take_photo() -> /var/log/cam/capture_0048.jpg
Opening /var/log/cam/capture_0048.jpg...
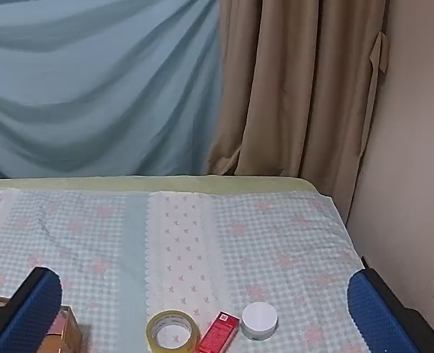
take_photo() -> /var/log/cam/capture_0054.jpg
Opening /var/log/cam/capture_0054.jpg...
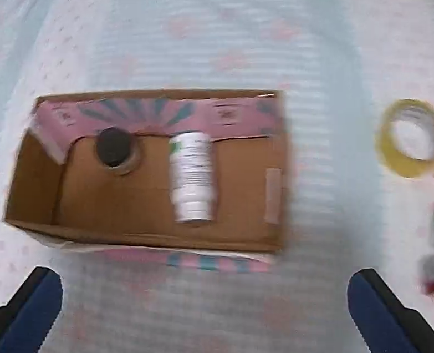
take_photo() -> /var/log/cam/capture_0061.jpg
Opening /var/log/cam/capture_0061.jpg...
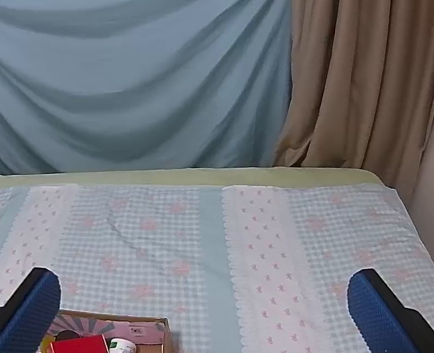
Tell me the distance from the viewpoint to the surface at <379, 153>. 1.062 m
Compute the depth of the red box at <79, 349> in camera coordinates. 0.509 m
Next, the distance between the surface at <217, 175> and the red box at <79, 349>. 0.622 m
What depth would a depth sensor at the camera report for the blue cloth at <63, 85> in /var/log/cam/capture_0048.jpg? 1.060 m
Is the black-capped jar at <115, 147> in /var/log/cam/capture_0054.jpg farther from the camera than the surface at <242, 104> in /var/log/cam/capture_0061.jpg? no
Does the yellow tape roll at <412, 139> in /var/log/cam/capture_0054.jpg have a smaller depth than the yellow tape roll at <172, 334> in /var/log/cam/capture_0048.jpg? yes
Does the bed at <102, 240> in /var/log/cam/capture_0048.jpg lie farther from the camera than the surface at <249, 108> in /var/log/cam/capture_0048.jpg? no
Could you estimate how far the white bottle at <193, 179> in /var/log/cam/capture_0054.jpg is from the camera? 0.392 m
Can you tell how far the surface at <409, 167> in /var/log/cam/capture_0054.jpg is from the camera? 0.374 m
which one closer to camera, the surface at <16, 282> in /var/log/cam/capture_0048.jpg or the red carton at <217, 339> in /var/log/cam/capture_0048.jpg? the red carton at <217, 339> in /var/log/cam/capture_0048.jpg
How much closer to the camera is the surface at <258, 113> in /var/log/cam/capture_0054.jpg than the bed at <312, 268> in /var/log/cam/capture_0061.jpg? 0.341 m
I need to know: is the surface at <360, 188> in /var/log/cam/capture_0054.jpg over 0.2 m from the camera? yes
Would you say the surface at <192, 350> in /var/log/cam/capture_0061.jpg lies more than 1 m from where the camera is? no
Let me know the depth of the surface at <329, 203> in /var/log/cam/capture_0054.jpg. 0.397 m
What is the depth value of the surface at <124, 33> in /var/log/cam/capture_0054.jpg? 0.539 m
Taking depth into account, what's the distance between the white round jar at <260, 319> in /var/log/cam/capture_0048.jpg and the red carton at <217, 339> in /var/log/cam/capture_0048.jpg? 0.092 m
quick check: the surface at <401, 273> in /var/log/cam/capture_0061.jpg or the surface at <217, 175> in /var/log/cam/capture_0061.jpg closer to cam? the surface at <401, 273> in /var/log/cam/capture_0061.jpg
